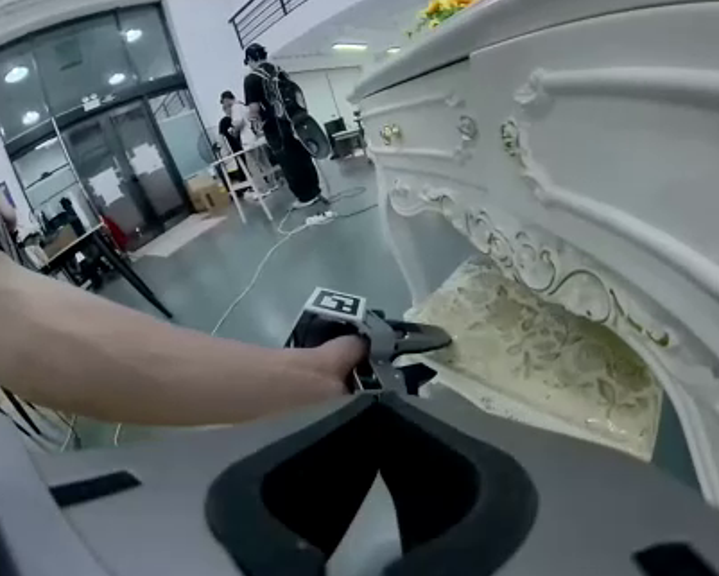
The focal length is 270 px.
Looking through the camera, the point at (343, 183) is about 2.98 m away.
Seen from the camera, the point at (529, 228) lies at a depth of 0.19 m.
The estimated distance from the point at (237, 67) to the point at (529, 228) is 6.46 m.
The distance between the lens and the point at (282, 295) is 1.46 m.
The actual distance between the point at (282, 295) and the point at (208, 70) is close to 5.36 m.
